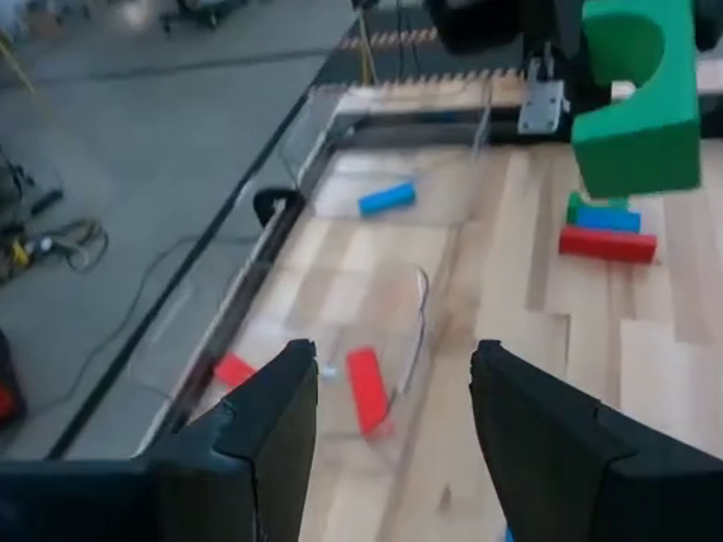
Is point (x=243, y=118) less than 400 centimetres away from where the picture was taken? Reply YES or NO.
YES.

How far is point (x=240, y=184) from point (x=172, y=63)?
Approximately 1966 millimetres.

